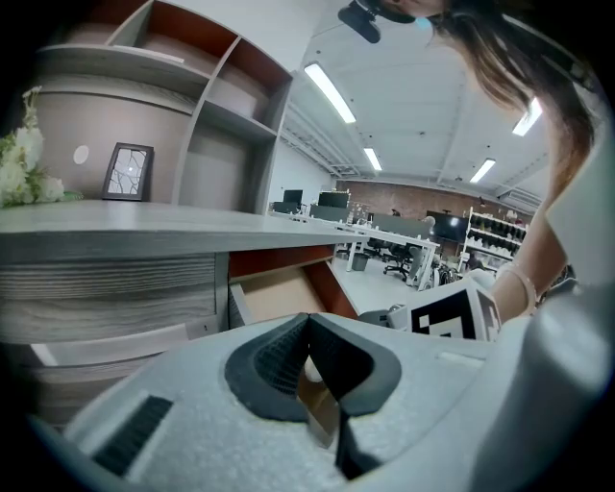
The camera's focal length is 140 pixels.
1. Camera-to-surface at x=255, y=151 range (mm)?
Estimated at 477 millimeters.
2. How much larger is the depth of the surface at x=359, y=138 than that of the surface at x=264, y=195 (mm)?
by 2383 millimeters
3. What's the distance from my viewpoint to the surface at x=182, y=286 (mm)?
Roughly 91 millimeters.
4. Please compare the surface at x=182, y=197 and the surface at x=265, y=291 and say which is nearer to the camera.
The surface at x=265, y=291 sits closer.
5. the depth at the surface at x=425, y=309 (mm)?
Its depth is about 92 millimeters.
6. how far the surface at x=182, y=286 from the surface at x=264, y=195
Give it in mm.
Approximately 413 millimeters.
